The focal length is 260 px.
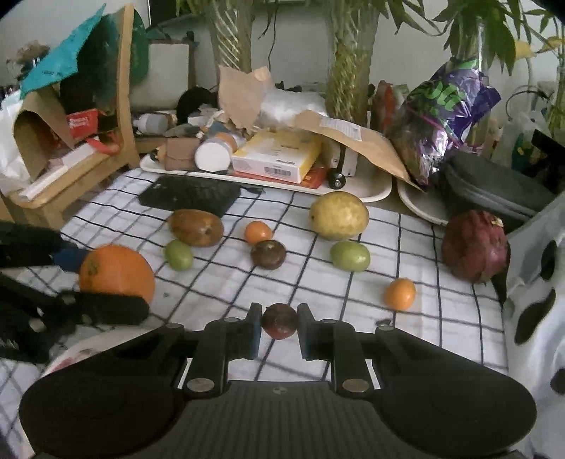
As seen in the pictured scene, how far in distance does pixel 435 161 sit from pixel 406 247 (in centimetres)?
13.7

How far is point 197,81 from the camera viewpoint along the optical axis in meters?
0.89

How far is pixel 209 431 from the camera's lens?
4.1 cm

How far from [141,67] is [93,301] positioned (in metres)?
0.92

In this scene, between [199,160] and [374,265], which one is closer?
[374,265]

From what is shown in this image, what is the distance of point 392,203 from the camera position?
325 mm

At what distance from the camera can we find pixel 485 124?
0.31 metres

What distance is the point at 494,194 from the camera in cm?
22.4

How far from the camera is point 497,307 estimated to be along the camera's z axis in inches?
7.94

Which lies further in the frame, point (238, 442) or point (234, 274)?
point (234, 274)

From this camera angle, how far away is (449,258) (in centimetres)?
23.1

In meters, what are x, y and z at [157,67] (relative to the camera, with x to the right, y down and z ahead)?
(-0.429, -0.625, 0.699)

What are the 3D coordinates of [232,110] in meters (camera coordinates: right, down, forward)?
(-0.073, -0.209, 0.366)

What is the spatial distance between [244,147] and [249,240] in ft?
0.61

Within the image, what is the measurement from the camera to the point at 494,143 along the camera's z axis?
1.250ft

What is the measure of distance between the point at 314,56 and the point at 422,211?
785 mm

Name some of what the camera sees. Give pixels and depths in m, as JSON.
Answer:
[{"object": "checked cloth", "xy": [212, 297], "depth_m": 0.232}, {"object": "cluttered tray", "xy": [374, 191], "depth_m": 0.338}, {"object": "small dark red fruit", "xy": [279, 320], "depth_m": 0.124}, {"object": "green fruit", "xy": [178, 254], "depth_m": 0.244}]

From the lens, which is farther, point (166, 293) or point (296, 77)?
point (296, 77)
